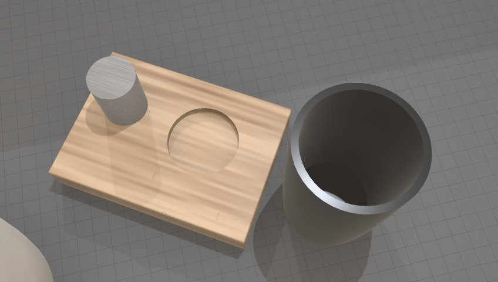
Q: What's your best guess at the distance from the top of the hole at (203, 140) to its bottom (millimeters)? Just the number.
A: 5
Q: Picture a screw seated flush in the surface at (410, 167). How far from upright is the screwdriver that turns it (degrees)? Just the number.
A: 90
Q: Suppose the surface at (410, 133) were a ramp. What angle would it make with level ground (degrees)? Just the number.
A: 90
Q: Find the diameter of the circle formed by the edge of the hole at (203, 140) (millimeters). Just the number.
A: 38
